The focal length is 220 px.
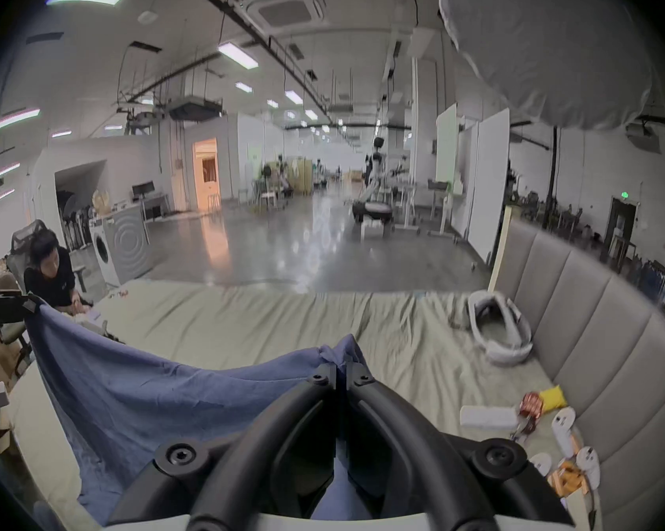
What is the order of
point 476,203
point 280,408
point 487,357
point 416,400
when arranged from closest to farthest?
point 280,408 → point 416,400 → point 487,357 → point 476,203

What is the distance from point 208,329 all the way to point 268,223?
12.522ft

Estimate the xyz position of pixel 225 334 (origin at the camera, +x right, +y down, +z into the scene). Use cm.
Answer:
(-35.0, 22.3, 65.5)

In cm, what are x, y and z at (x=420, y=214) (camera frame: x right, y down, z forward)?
(183.2, -107.2, 438.6)

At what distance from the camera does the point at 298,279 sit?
82.71 inches

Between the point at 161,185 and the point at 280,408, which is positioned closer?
the point at 280,408

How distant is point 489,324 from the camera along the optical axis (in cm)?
60.0

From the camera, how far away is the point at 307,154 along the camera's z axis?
6.38 m

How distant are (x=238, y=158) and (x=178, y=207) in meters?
2.50

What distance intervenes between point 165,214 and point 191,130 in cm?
289.6

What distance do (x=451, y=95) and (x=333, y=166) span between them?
13.048 ft

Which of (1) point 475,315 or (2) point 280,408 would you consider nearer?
(2) point 280,408

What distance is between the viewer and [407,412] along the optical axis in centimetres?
6.1

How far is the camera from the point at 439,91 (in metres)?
4.00

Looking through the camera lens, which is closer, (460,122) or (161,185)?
(460,122)

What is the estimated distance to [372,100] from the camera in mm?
5694

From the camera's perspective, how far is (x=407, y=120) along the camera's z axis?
5547 millimetres

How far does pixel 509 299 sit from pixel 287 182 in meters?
6.62

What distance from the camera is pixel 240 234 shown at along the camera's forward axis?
11.839 ft

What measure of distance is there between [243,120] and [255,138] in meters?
0.76

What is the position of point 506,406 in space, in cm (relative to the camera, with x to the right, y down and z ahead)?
(41.9, 34.0, 35.8)

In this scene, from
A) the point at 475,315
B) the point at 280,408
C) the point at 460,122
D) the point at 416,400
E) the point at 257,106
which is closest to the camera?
the point at 280,408

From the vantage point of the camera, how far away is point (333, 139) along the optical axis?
6110mm
